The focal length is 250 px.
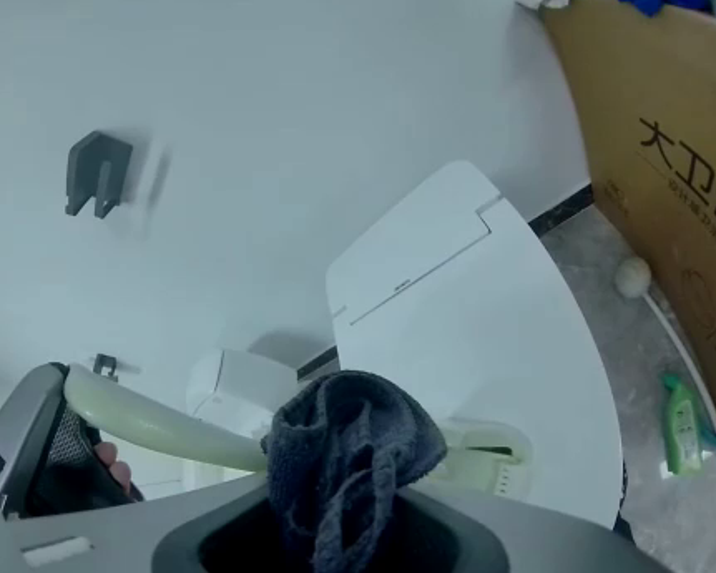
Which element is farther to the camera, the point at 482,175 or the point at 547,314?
the point at 482,175

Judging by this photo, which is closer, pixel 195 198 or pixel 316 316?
pixel 195 198

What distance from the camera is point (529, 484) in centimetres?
16.4

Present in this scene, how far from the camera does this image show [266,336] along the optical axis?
40.95 inches

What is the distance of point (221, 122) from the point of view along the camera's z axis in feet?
1.427

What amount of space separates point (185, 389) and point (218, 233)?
1357mm

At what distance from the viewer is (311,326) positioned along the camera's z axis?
1.034 metres

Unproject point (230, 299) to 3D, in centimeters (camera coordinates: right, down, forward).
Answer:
(-45.1, 3.4, 82.3)

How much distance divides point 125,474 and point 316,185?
2.015ft

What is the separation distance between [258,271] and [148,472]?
2.208 metres

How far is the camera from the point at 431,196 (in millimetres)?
482

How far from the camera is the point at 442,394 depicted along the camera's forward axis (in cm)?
32.6

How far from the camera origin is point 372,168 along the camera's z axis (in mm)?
581

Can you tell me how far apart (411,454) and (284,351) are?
118.4cm

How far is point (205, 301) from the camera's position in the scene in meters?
0.804

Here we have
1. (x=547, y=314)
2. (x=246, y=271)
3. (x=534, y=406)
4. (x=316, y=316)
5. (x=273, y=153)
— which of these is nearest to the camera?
(x=534, y=406)

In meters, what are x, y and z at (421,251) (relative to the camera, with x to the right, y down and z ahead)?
(0.113, -0.064, 0.455)

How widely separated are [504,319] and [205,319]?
97.5cm

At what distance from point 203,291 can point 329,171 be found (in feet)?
1.855

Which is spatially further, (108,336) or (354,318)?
(108,336)

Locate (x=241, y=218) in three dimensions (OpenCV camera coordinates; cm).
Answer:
(-29.3, -18.5, 61.2)

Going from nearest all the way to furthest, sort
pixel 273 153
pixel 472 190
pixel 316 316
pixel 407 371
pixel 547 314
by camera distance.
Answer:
pixel 547 314 → pixel 407 371 → pixel 472 190 → pixel 273 153 → pixel 316 316

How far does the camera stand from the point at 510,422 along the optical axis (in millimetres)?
250
